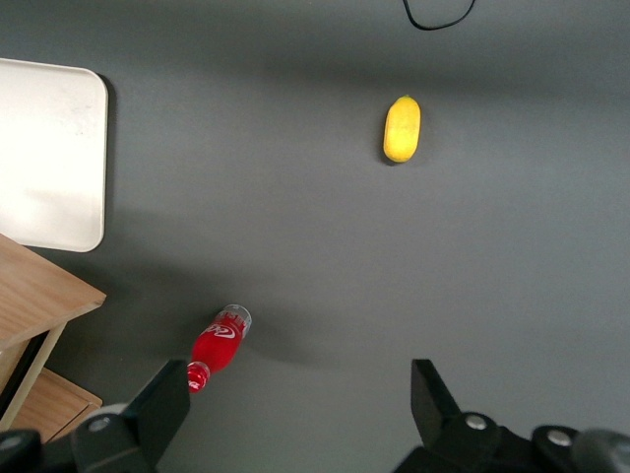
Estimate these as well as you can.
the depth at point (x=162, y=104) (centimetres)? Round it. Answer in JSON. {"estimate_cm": 55}
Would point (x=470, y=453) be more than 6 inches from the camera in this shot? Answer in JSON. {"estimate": false}
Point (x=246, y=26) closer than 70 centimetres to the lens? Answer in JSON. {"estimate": true}
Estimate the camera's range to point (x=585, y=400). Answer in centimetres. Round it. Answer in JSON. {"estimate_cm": 61}
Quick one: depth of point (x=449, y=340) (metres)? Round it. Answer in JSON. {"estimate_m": 0.60}
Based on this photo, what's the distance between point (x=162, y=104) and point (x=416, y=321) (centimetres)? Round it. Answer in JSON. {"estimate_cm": 50}
